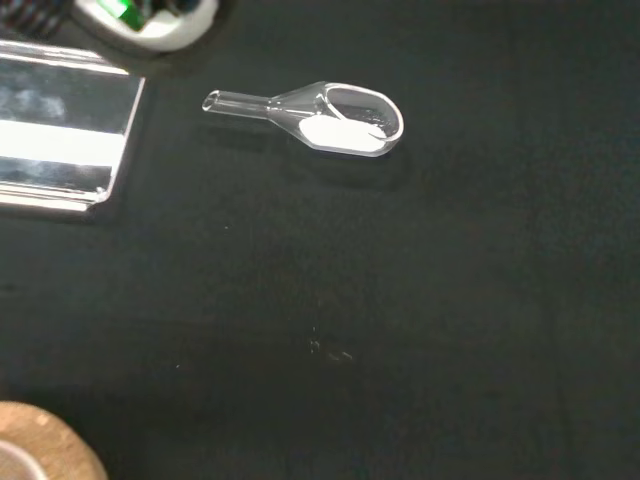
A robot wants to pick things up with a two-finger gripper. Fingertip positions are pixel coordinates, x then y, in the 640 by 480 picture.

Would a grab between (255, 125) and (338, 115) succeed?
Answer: No

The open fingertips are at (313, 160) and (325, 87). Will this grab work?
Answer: Yes

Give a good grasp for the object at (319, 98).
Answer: [[303, 165], [317, 80]]

